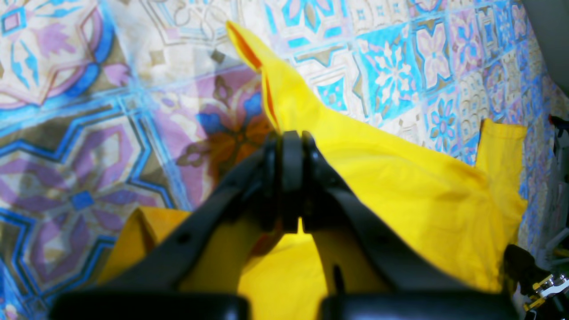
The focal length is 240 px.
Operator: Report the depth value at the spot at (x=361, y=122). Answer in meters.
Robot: About 0.221 meters from the camera.
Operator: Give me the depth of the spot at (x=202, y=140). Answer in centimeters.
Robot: Close to 15.2 centimeters.
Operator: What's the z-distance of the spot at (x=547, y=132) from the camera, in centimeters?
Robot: The depth is 64.8 centimeters.
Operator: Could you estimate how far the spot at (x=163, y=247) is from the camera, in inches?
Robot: About 2.4 inches.
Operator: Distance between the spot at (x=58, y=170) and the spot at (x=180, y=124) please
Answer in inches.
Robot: Just about 2.4 inches.
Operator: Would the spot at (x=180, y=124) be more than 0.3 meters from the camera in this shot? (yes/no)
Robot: No
